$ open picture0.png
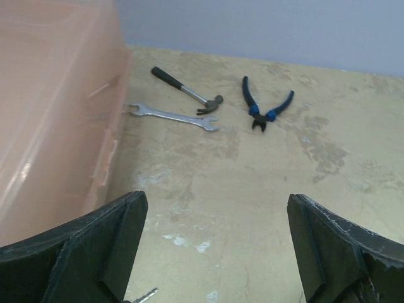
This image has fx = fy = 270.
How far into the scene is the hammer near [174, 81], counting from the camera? Around 57.8 cm.
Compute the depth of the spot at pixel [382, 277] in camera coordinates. Around 5.5 cm.
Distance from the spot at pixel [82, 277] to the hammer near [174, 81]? Around 52.4 cm.
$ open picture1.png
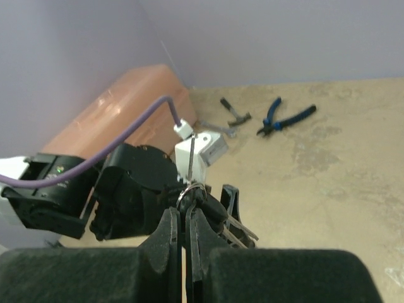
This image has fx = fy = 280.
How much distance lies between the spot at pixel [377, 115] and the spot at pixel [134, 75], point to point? Around 62.3 cm.
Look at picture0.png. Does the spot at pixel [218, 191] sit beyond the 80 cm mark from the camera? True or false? False.
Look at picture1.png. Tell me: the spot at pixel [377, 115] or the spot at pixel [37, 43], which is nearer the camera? The spot at pixel [377, 115].
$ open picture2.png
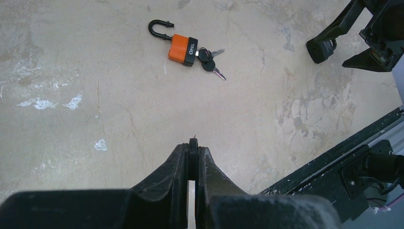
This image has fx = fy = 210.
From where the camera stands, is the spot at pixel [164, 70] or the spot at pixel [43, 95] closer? The spot at pixel [43, 95].
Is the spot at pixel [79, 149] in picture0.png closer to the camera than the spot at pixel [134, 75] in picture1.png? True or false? True.
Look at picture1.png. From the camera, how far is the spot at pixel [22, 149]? Around 71.2 cm.
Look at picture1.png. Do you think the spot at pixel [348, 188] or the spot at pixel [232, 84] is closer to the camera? The spot at pixel [348, 188].
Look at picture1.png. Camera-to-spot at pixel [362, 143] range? Around 55.6 cm.
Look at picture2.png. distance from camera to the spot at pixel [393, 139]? Around 54.7 cm.
